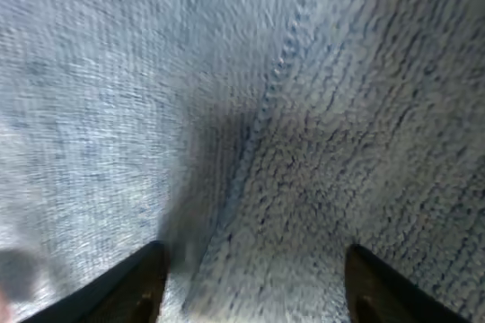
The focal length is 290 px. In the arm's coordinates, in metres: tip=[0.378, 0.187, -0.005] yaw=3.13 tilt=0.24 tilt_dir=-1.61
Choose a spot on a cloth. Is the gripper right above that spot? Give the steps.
Cloth: pixel (347, 135)
Spot straight below the gripper: (253, 261)
Error right in the image ≈ 0.028 m
Error up in the image ≈ 0.043 m
Image right, in the arm's axes = (cos(yaw), sin(yaw)) = (cos(3.13), sin(3.13)) = (-1.000, 0.012)
Image up, in the arm's axes = (-sin(yaw), cos(yaw)) = (-0.012, -1.000)
Move = error right × image right + error up × image up = 0.028 × (-1.000, 0.012) + 0.043 × (-0.012, -1.000) = (-0.029, -0.043) m
New position = tip + move = (0.378, 0.187) + (-0.029, -0.043) = (0.349, 0.144) m
Distance to move = √((-0.029)² + (-0.043)²) = 0.052 m
Lined up (within 0.02 m)? 0.052 ≥ 0.02, so no
